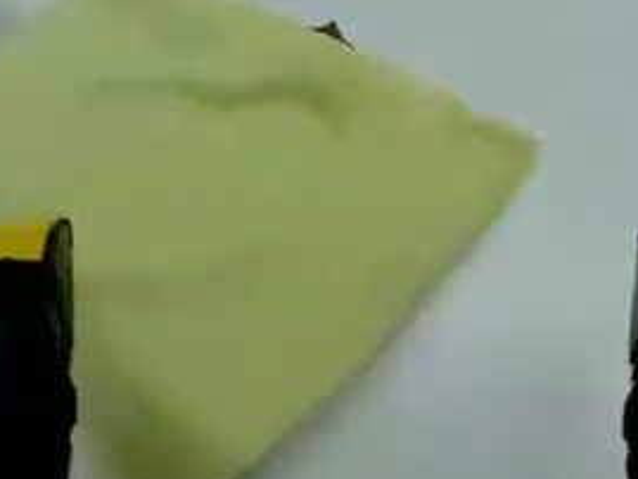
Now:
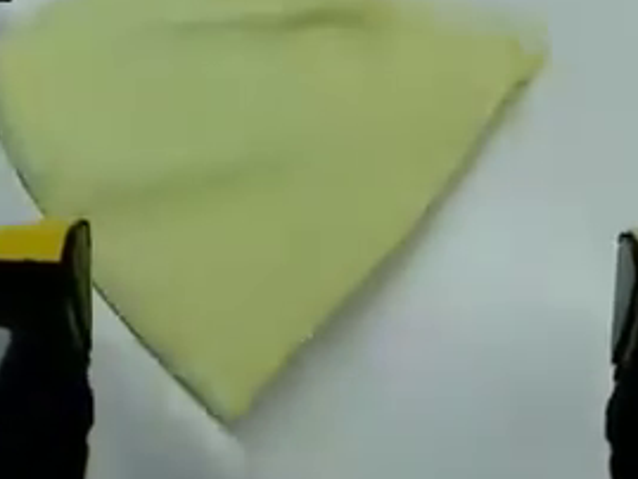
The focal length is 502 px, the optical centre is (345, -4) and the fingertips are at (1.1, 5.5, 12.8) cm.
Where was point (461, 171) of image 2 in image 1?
[448, 268]
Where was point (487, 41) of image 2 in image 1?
[472, 136]
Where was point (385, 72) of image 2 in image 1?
[360, 160]
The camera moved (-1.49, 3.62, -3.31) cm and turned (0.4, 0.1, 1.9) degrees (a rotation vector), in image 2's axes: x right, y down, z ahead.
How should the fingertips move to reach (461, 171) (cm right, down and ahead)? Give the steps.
In image 1: (448, 268)
Lens distortion: too large to triangulate
Depth by eye ≈ 18.2 cm
Right of the camera ≈ 4.5 cm
Down from the camera ≈ 6.8 cm
Offset = (right, down, depth) − fingertips = (4.5, 6.8, 18.2) − (1.1, 5.5, 12.8) = (3.4, 1.3, 5.4) cm
Between the fingers? no
